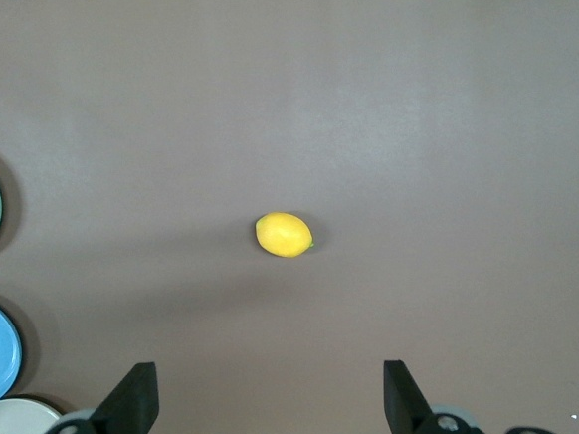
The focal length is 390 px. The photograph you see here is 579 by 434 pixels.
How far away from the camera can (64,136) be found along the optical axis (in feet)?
1.953

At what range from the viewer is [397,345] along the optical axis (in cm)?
61.5

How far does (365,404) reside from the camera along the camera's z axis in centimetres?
62.7

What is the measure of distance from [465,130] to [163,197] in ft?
1.547

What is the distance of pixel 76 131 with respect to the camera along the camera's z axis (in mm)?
594

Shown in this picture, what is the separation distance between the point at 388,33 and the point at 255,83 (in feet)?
0.684

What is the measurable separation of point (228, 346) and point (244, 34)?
0.484 meters

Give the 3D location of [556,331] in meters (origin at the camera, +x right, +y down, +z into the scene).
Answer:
(0.434, 0.187, 0.607)

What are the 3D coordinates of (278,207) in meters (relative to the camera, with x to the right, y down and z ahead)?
(-0.018, -0.014, 0.599)

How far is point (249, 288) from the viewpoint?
61.2cm

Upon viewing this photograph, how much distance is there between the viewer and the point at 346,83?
0.575m

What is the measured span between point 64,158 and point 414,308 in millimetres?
597

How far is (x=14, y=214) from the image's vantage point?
612mm

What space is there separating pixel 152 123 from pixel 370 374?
0.526 meters

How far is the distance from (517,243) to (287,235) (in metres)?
0.364

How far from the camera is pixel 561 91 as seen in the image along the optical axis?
1.866 ft

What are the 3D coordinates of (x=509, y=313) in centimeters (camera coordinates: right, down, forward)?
(35.5, 15.5, 60.5)

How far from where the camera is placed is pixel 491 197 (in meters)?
0.587
